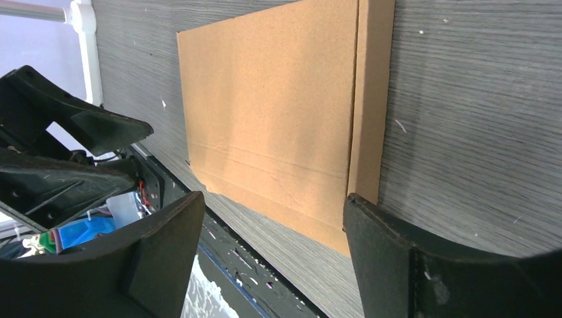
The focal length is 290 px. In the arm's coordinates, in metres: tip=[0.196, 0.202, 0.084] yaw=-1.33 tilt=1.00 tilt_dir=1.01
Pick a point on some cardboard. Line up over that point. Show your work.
Cardboard: pixel (283, 66)
Spot straight below the gripper: (322, 181)
Offset right in the picture ≈ -0.031 m
Offset up in the picture ≈ 0.070 m
Picture right, in the arm's axes = (cos(yaw), sin(yaw)) = (cos(-1.33), sin(-1.33)) = (0.238, -0.971)
Picture up, in the arm's axes = (-sin(yaw), cos(yaw)) = (0.971, 0.238)
Move = offset right × picture right + offset up × picture up = -0.031 × (0.238, -0.971) + 0.070 × (0.971, 0.238) = (0.061, 0.047) m
New position = tip + move = (0.196, 0.202) + (0.061, 0.047) = (0.257, 0.249) m
Distance to move = √(0.061² + 0.047²) = 0.077 m
Lined up before the move (within 0.02 m)? 0.077 ≥ 0.02, so no
